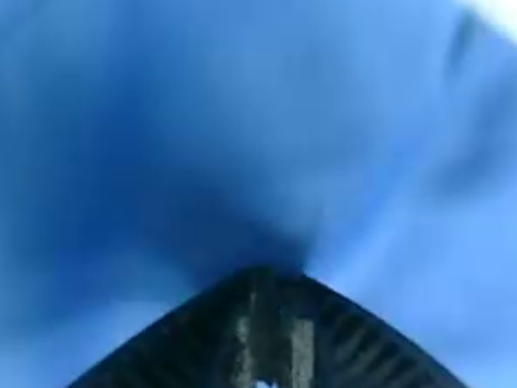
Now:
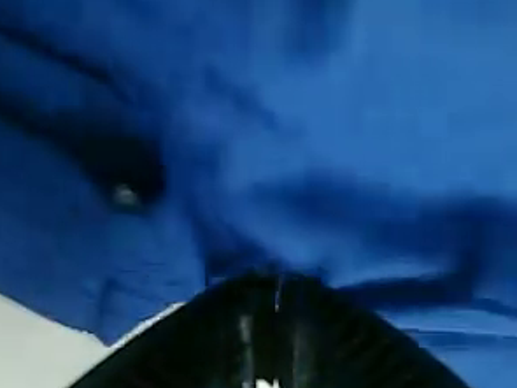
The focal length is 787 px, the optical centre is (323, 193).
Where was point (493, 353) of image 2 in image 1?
out of view
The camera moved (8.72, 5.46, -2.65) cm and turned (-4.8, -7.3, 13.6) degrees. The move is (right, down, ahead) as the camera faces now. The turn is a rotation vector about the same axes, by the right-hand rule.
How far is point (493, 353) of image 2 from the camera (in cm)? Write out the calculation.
Same point in image 1: out of view, so can't triangulate
Estimated depth: about 20.4 cm
